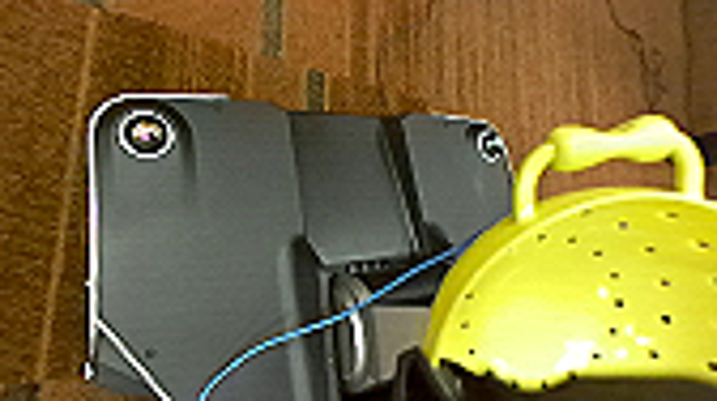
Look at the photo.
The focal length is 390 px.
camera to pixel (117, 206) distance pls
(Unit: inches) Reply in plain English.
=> Pixel (117, 206) appears at a camera distance of 16.1 inches.
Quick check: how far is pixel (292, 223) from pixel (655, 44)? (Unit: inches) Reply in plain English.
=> A string stretched from pixel (292, 223) to pixel (655, 44) would measure 74.7 inches.
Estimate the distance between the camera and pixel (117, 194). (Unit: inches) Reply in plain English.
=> The distance between the lens and pixel (117, 194) is 16.2 inches.
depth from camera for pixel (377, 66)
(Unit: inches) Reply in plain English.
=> Pixel (377, 66) sits 38.3 inches from the camera.
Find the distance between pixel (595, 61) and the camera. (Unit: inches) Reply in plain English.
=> The image puts pixel (595, 61) at a depth of 58.0 inches.
